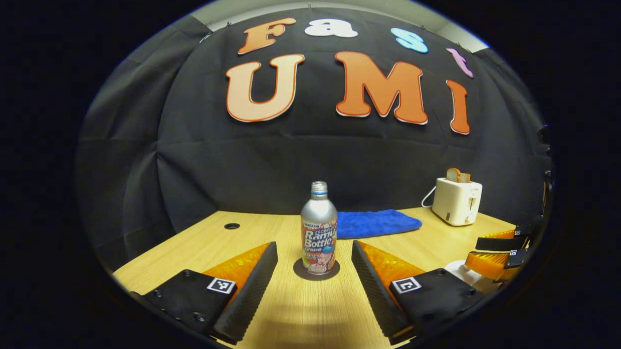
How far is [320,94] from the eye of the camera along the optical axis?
1.172 feet

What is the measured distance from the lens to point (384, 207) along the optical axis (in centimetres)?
43.8

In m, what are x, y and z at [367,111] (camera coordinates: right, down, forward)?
(0.144, -0.184, 0.364)

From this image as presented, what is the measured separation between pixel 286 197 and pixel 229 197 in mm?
174

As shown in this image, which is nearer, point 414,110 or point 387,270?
point 387,270

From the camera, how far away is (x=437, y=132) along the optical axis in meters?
0.376

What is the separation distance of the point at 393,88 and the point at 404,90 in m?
0.042

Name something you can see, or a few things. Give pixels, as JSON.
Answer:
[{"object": "pale wood-grain bench", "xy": [201, 239]}, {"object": "water bottle", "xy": [319, 230]}, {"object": "dark round coaster", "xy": [317, 276]}]

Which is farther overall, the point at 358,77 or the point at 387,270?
the point at 358,77

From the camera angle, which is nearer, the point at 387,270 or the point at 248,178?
the point at 387,270

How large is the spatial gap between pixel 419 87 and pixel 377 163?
12.94 inches

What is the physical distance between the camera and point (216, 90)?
36.0 cm

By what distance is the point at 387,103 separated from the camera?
0.358m

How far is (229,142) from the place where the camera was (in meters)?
0.388

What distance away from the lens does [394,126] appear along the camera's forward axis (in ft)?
1.230

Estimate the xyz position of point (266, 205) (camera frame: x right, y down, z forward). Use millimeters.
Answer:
(-124, 97, 430)

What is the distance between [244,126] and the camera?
1.241 feet

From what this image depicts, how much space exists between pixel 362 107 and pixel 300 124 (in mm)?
166
